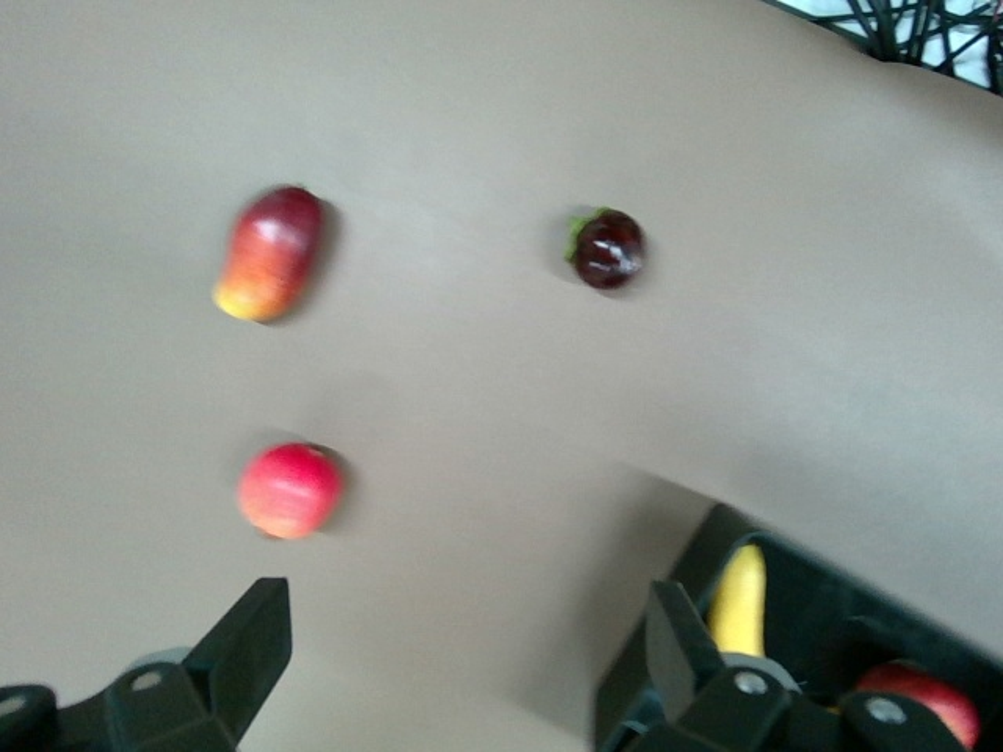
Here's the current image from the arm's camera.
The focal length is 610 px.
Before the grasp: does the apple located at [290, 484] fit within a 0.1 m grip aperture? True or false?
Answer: true
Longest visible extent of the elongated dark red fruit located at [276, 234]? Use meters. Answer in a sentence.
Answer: The actual length of the elongated dark red fruit located at [276, 234] is close to 0.112 m.
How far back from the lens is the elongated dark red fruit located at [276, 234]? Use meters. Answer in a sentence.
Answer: The z-distance from the camera to the elongated dark red fruit located at [276, 234] is 0.476 m.
